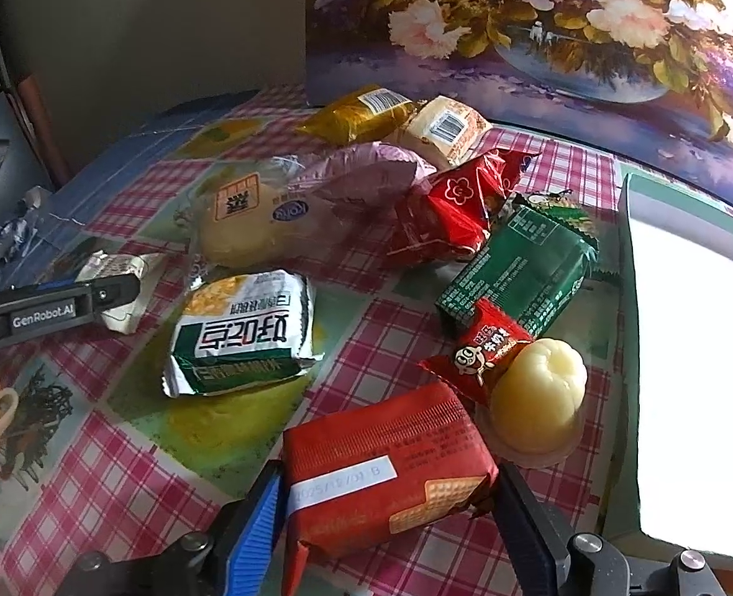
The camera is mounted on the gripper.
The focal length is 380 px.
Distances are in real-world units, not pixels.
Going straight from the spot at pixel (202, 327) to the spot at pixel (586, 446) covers 176mm.
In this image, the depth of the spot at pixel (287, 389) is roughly 168mm.
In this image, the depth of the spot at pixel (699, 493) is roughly 99mm.
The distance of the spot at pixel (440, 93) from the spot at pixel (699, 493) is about 403mm.
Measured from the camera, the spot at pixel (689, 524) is 91mm away.
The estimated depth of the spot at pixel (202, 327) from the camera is 165mm.
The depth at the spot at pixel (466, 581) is 102mm.
